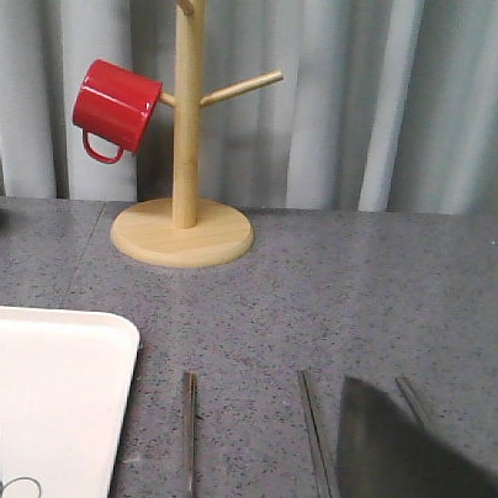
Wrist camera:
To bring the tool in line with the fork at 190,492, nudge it right.
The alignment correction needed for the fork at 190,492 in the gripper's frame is 1 centimeter right and 16 centimeters down.
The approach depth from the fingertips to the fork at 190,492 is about 18 centimeters.
